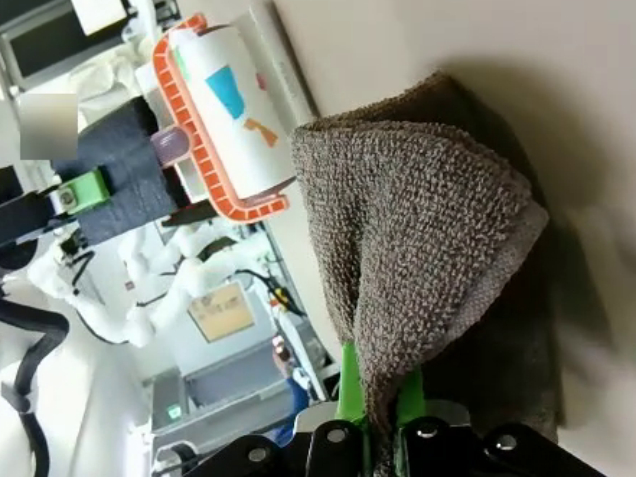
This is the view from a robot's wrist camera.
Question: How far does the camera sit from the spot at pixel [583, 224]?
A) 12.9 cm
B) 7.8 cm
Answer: A

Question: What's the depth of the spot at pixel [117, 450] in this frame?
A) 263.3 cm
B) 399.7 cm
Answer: B

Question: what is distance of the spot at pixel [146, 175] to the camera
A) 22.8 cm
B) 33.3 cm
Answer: B

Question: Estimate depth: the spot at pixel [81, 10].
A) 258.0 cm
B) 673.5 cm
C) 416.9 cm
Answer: C

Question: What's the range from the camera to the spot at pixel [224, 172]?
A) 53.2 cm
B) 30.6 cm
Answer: B

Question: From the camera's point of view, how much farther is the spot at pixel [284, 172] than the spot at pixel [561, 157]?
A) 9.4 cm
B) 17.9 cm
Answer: B

